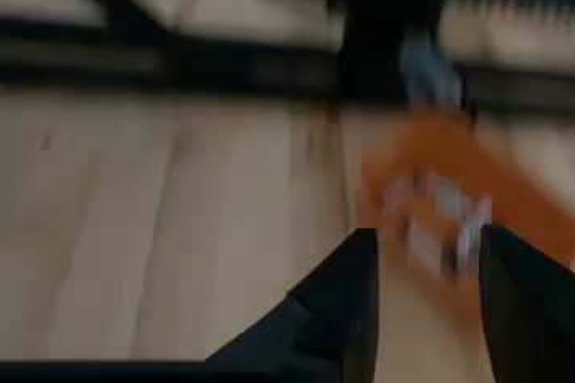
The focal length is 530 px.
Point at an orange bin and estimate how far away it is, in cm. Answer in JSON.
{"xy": [438, 188], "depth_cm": 43.0}
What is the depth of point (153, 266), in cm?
34.6
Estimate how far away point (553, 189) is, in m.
0.461
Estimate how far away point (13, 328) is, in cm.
30.5
